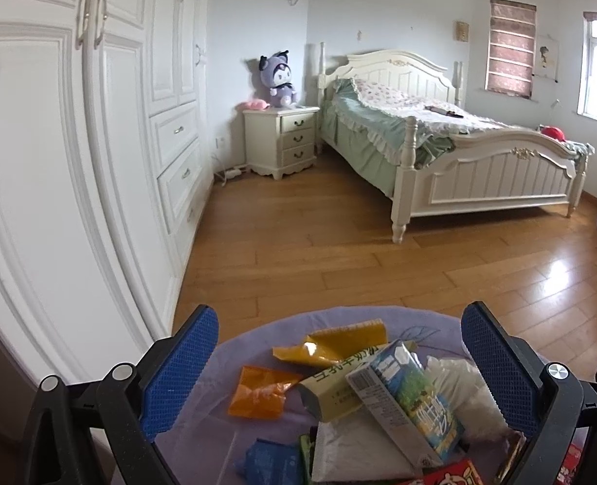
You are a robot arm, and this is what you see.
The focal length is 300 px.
Under 0.6 m from the camera, the yellow wrapper located at (335, 340)?
=> Yes
Under 0.1 m from the camera, the milk carton located at (408, 399)?
=> No
Under 0.4 m from the camera, the point at (338, 349)?
=> Yes
Under 3.6 m from the camera, the point at (424, 227)?
=> Yes
Under 4 m from the camera, the point at (335, 53)?
=> Yes
